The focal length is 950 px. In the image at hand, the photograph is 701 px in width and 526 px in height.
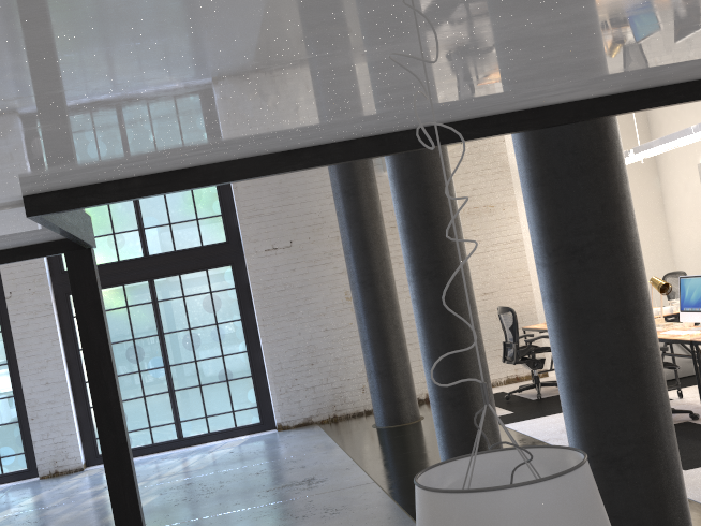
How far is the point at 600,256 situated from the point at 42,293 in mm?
8548

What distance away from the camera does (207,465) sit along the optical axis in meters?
10.4

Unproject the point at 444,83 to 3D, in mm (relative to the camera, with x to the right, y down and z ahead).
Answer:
(290, -558, 3005)

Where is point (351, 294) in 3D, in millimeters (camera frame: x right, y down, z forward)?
(3, 408, 12227)

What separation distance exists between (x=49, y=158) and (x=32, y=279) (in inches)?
362

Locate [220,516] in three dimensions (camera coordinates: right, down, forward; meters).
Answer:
(-1.08, 2.10, 7.77)

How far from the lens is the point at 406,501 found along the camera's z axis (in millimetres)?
7194

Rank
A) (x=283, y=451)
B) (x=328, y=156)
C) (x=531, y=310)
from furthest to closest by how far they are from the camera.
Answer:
(x=531, y=310) → (x=283, y=451) → (x=328, y=156)

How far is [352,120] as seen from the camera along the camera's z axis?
3.37 m

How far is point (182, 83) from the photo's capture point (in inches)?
91.3

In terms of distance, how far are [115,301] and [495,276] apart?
16.2 ft

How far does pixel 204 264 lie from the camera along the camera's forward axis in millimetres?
12213

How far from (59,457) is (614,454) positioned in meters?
8.53

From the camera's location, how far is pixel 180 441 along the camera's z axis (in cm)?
1206

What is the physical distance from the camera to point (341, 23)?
81.5 inches

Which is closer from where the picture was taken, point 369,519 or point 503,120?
point 503,120

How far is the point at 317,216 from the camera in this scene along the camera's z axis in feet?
40.1

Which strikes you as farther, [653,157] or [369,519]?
[653,157]

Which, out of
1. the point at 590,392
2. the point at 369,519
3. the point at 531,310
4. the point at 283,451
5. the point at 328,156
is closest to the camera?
the point at 328,156

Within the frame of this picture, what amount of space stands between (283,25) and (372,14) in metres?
0.20

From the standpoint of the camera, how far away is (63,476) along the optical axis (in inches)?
451

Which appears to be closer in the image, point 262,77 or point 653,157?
point 262,77

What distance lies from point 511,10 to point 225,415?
34.4 ft
